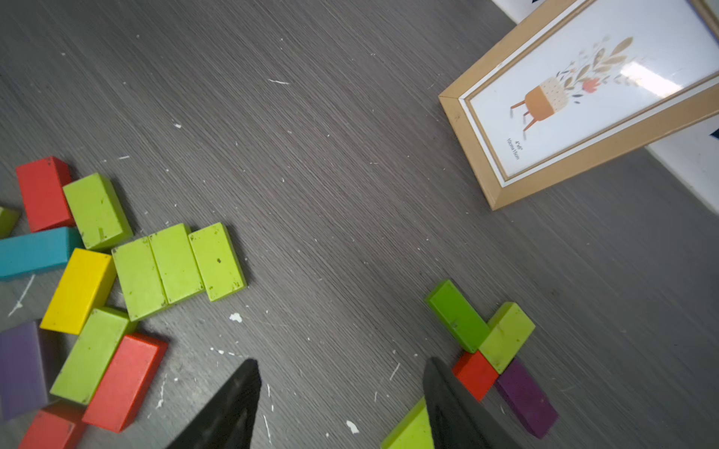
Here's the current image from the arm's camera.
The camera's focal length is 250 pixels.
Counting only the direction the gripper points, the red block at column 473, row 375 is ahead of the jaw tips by 3 inches.
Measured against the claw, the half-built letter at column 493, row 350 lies right.
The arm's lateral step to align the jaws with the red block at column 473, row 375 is 4 inches right.
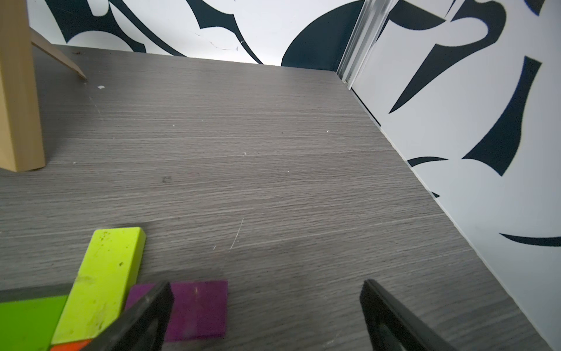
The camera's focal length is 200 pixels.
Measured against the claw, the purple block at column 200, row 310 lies left.
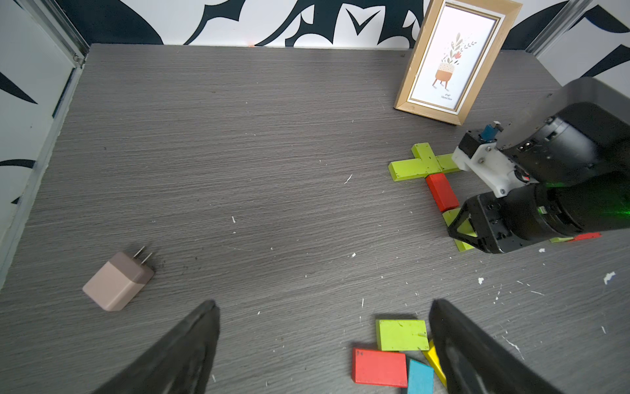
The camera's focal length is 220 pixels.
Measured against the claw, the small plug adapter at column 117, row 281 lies left.
